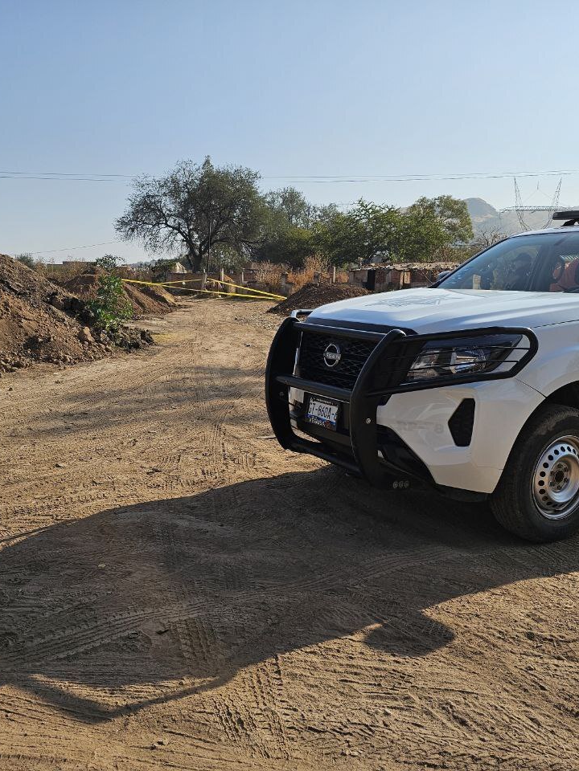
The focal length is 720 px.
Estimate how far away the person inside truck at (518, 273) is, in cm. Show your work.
Edge pixels: (523, 252), (515, 290)
Physical size ≈ 29.4 cm
Size in pixels = √((523 - 515)² + (290 - 252)²) = 39 px
Distance from the camera = focal length · physical size / size in pixels = 720 · 29.4 / 39 = 542.8 cm
